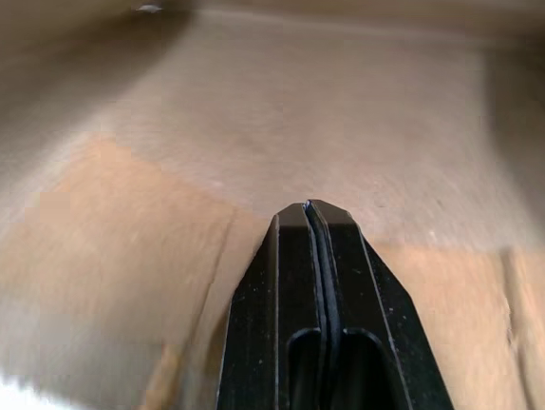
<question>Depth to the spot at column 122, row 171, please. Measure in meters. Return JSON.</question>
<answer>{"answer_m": 0.109}</answer>
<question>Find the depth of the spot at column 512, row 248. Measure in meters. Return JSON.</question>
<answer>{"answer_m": 0.096}</answer>
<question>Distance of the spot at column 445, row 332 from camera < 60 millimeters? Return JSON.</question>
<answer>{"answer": false}</answer>
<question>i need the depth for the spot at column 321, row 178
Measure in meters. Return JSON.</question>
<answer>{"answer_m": 0.113}</answer>
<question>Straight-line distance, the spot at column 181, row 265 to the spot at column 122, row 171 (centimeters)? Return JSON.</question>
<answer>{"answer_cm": 3.8}</answer>
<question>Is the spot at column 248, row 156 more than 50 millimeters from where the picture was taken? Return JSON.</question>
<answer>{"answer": true}</answer>
